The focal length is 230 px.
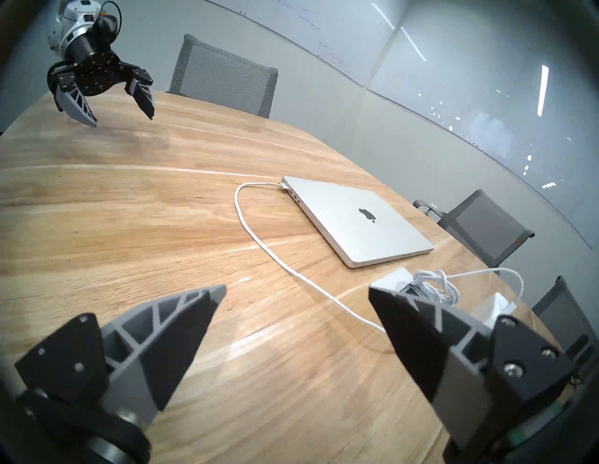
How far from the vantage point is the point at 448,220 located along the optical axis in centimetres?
134.2

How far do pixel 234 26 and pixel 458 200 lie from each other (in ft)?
8.152

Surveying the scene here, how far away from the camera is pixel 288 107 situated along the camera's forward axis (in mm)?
2262

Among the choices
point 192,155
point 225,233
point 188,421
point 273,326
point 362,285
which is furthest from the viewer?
point 192,155

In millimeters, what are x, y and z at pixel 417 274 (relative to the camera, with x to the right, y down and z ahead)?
(181, 69, 325)

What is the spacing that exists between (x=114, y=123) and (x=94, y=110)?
76 millimetres

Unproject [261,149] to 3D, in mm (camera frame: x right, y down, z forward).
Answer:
(-85, -193, 553)

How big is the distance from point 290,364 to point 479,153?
255.5cm

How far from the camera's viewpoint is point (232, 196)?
33.0 centimetres

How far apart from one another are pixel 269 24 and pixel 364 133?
1.586m

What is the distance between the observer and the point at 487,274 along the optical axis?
23.19 inches

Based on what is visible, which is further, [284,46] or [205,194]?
[284,46]

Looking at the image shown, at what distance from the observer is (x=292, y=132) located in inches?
34.56

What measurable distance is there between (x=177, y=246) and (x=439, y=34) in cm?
319.9

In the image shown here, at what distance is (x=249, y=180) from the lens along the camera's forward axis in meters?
0.393

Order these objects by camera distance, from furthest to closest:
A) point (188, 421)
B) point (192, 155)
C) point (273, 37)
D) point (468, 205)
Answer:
1. point (273, 37)
2. point (468, 205)
3. point (192, 155)
4. point (188, 421)

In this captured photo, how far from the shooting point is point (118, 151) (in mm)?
293

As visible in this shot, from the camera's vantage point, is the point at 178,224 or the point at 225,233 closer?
the point at 178,224

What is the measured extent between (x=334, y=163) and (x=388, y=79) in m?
2.438

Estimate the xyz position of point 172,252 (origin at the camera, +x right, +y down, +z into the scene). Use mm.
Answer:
(-117, 24, 207)

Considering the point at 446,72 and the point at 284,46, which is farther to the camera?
the point at 446,72

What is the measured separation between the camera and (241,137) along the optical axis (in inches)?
22.37

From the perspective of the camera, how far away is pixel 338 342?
0.207 m
